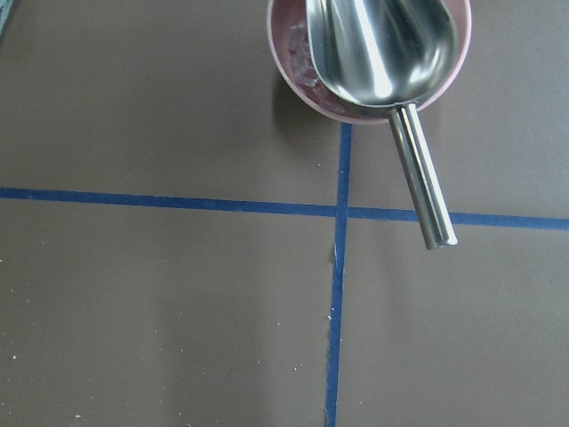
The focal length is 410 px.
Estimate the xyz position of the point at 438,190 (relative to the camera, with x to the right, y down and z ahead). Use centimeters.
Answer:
(9.7, -1.3, 26.0)

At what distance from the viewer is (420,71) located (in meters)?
0.285

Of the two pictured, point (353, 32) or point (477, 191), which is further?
point (477, 191)

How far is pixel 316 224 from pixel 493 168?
16.5cm

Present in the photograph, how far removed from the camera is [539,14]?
14.38 inches

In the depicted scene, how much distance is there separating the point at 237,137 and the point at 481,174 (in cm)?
22.0

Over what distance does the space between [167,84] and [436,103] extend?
24.4 centimetres

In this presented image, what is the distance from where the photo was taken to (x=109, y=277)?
0.377 meters

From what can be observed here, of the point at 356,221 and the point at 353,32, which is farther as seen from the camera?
the point at 356,221

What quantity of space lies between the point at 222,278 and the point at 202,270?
0.020 m

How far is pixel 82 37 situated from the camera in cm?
38.0

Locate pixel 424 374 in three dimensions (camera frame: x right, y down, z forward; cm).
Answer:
(12.3, 14.5, 36.5)

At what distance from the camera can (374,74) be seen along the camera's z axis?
0.945ft

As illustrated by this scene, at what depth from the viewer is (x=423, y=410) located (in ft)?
1.196

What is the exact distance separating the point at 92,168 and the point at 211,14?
0.586 feet

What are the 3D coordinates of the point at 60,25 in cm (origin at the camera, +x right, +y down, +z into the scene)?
(-21.0, -17.4, 38.1)

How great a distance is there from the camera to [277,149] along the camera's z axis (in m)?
0.372

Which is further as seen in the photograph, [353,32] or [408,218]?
[408,218]

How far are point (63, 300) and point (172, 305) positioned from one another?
0.335ft

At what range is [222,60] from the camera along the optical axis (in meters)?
0.375

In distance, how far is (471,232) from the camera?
0.365 m
